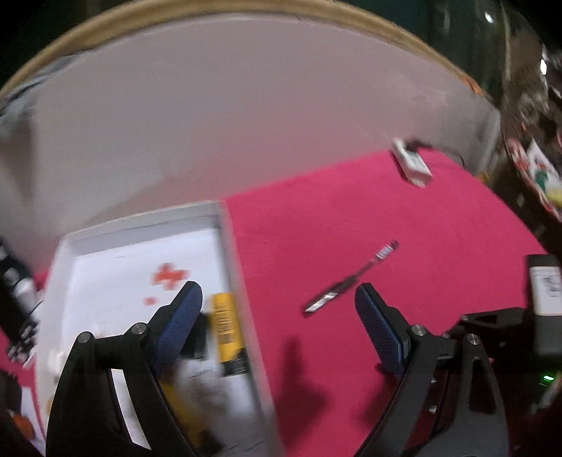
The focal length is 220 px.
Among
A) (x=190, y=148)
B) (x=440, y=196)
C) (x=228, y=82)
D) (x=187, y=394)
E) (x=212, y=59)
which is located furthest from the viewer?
(x=440, y=196)

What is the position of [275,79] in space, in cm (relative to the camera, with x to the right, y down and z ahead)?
(-0.3, -18.8, 22.4)

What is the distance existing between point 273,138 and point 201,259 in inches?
7.32

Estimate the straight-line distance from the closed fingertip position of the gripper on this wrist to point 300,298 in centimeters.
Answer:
8.4

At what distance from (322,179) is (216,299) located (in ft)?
0.810

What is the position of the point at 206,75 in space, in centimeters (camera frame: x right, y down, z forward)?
(-7.9, -17.0, 18.4)

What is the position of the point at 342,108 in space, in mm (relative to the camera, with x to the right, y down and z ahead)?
(105, -196, 299)

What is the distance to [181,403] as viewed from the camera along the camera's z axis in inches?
4.92

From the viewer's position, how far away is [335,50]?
0.222 m

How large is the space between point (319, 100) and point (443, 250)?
11.04 inches

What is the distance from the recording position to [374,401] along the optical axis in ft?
0.426

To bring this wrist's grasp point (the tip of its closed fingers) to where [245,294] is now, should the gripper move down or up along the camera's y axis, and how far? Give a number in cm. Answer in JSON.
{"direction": "down", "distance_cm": 2.9}

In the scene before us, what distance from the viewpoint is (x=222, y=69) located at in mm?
188

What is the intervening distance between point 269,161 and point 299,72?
0.137 m

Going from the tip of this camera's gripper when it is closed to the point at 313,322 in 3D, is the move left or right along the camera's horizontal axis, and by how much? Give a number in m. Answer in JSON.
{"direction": "right", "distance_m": 0.033}

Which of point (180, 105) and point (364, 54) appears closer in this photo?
point (180, 105)

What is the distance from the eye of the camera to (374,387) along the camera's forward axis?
0.140 metres

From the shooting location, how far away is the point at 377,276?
218 mm

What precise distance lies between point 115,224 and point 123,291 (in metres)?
0.085

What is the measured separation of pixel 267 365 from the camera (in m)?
0.160

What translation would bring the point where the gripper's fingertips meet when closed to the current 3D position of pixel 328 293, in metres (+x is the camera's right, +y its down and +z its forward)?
(0.050, 0.027, 0.071)

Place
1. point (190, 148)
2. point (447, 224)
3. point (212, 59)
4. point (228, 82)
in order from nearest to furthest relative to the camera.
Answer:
1. point (212, 59)
2. point (228, 82)
3. point (190, 148)
4. point (447, 224)

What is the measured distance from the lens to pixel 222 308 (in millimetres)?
181

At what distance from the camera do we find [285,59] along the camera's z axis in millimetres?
209

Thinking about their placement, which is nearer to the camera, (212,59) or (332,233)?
(212,59)

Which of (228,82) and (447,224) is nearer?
(228,82)

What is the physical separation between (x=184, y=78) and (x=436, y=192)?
1.440 ft
